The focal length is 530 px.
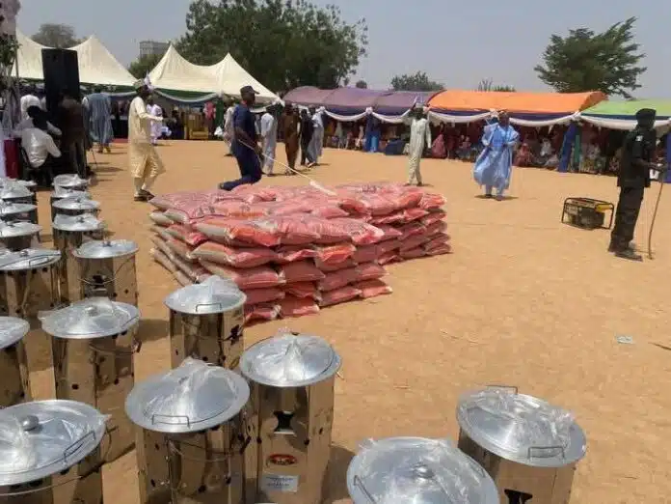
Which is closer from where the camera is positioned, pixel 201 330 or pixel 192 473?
pixel 192 473

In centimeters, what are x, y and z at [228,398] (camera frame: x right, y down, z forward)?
(-38, 51, 188)

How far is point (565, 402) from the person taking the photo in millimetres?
3316

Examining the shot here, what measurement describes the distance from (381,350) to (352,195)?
2221 millimetres

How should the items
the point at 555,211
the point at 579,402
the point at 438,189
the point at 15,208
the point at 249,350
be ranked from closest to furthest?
the point at 249,350 < the point at 579,402 < the point at 15,208 < the point at 555,211 < the point at 438,189

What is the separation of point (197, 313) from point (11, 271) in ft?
4.17

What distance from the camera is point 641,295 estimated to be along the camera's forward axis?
5.39 metres

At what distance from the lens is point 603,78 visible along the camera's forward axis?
28594mm

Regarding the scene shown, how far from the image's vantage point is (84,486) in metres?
1.73

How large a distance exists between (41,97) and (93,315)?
53.2 feet

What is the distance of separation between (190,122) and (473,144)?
11.9 meters

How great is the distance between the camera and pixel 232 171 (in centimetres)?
1335

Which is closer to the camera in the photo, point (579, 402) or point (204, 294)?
point (204, 294)

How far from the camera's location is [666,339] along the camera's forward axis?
4.35 meters

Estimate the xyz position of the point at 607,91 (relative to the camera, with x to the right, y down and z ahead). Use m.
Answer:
(15.12, -8.91, 29.64)

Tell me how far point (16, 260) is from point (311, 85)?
34605 mm

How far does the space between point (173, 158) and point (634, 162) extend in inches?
492

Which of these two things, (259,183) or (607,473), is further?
(259,183)

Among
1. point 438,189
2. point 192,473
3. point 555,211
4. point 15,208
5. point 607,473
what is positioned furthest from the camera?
point 438,189

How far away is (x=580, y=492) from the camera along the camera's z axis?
253 centimetres

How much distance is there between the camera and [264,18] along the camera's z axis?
35.1 metres

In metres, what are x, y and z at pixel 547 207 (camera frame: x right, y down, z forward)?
(4.13, -0.88, 10.43)

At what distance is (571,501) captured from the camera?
8.11ft
